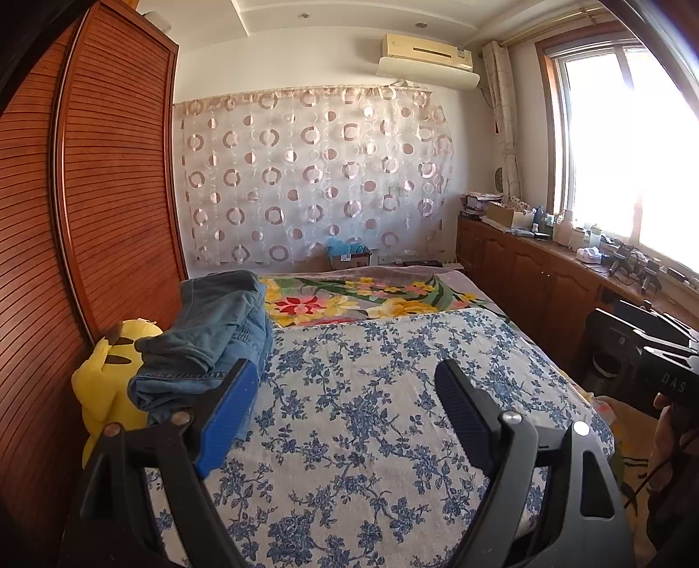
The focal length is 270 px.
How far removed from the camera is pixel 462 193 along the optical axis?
2.16 metres

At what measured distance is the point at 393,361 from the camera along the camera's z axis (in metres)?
0.45

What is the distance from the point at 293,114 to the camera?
1746 millimetres

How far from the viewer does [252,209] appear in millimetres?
2001

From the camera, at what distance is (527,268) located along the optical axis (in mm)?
1445

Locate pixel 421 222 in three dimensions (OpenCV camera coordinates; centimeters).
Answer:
(64.0, -58.4, 219.8)

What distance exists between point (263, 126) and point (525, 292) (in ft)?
7.38

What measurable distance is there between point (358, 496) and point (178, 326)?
35.3 cm

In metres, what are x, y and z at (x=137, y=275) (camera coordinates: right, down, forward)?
(-0.808, -0.055, 0.802)

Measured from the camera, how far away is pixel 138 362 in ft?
1.75

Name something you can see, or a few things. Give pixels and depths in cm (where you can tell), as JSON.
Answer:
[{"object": "yellow plush toy", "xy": [109, 375]}, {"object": "bright flowered blanket", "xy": [358, 297], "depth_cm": 130.8}, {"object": "blue-flowered cover", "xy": [371, 415], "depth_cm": 34.2}, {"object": "slatted wooden wardrobe", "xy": [87, 196]}]

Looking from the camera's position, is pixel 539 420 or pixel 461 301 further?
pixel 461 301

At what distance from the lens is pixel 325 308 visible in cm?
121.9

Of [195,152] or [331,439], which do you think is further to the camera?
[195,152]

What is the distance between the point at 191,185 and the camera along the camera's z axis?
72.05 inches

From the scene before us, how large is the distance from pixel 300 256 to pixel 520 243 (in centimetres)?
169.7

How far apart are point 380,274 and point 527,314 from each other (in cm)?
102.0

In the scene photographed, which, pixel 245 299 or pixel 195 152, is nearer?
pixel 245 299
